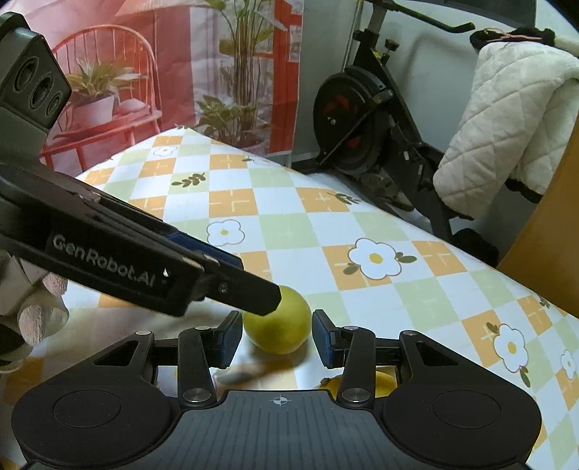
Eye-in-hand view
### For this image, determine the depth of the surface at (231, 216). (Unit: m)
0.291

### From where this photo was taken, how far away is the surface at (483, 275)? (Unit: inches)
9.7

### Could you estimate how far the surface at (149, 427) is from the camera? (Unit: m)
0.042

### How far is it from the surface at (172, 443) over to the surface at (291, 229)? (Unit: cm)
25.1

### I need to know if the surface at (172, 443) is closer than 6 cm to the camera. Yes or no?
Yes

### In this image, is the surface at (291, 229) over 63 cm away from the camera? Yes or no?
No

